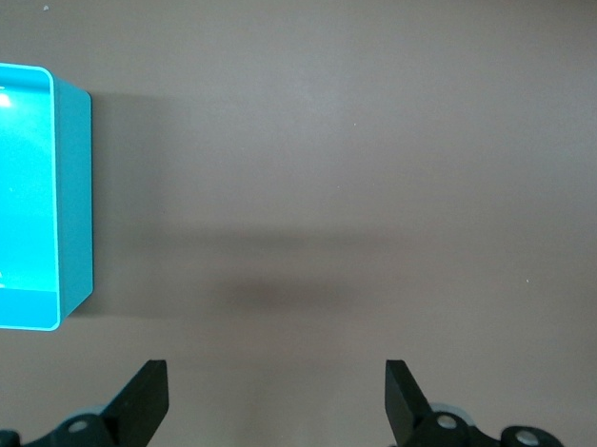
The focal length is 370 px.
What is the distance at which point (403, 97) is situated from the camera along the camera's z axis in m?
0.529

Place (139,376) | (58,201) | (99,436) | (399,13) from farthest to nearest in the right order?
(399,13) > (58,201) > (139,376) > (99,436)

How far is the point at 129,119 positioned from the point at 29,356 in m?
0.411

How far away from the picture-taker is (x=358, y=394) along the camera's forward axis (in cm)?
61.5

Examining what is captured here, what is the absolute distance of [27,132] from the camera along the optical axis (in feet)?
1.715

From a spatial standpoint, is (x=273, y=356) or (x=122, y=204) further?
(x=273, y=356)

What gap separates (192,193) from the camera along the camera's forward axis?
0.545 meters

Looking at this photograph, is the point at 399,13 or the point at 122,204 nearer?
the point at 399,13

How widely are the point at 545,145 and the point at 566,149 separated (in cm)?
3.4

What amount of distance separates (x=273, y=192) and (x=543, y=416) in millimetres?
609

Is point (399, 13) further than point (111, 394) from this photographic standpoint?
No

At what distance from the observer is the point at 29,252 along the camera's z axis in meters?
0.552

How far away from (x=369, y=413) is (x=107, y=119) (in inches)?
24.50

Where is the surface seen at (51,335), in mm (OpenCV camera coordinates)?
(-390, 177, 579)

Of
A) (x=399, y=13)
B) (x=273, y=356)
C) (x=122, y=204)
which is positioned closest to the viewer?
(x=399, y=13)

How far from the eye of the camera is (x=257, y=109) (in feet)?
1.725

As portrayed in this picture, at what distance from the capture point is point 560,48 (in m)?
0.523

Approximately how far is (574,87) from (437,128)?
209mm

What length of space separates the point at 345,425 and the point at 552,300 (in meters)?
0.404

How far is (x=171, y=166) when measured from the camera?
53.7cm

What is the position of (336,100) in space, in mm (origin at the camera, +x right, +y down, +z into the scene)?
(54, -176, 527)

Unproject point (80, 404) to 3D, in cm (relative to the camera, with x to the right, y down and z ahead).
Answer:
(-36.0, 29.9, 60.3)

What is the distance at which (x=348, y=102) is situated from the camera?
0.528 metres
